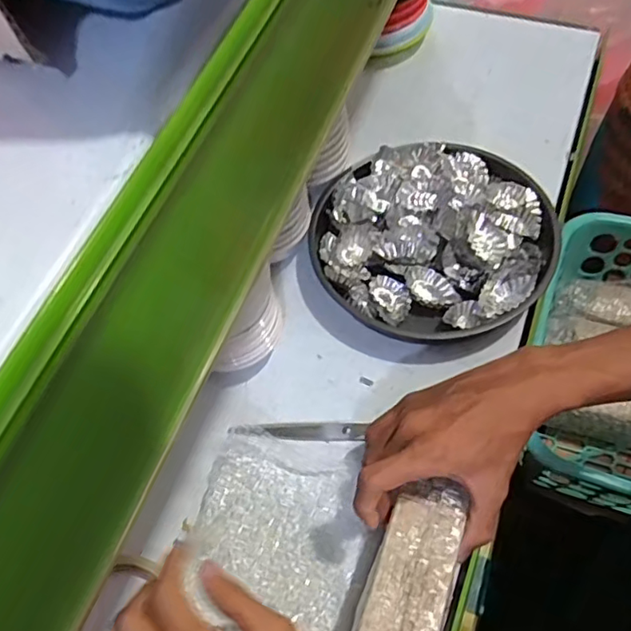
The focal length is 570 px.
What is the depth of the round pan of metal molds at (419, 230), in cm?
51.7
